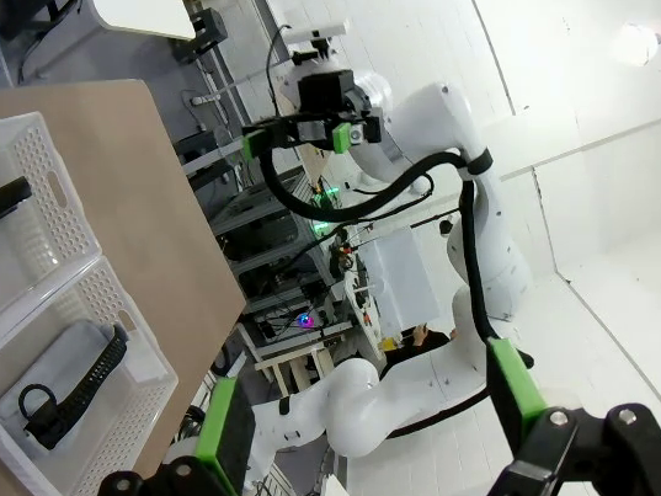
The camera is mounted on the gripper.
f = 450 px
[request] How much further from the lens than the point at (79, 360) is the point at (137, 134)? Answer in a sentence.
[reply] Behind the point at (79, 360), at a greater camera distance, sits the point at (137, 134), by 0.351 meters.
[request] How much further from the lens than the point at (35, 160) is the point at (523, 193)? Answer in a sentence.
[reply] Behind the point at (35, 160), at a greater camera distance, sits the point at (523, 193), by 3.606 meters.
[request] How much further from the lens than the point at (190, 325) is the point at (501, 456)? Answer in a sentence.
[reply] Behind the point at (190, 325), at a greater camera distance, sits the point at (501, 456), by 1.933 meters.
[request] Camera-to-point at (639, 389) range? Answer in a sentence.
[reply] The distance between the lens and the point at (639, 389) is 2.595 meters.
